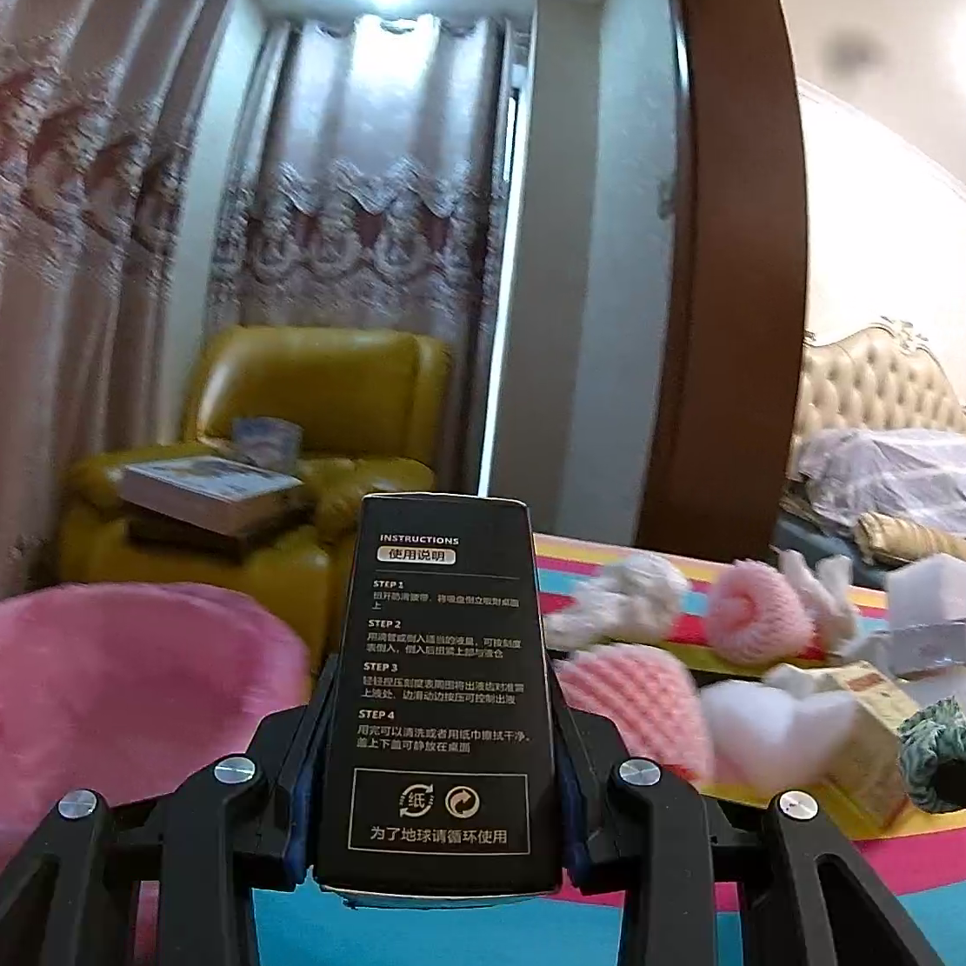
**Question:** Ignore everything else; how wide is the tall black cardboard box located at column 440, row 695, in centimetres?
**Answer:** 3.9 centimetres.

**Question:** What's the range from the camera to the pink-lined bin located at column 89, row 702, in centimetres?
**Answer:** 32.1 centimetres.

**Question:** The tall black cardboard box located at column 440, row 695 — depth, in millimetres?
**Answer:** 93 millimetres.

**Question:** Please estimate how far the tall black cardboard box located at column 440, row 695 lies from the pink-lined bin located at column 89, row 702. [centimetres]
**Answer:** 36.0 centimetres.

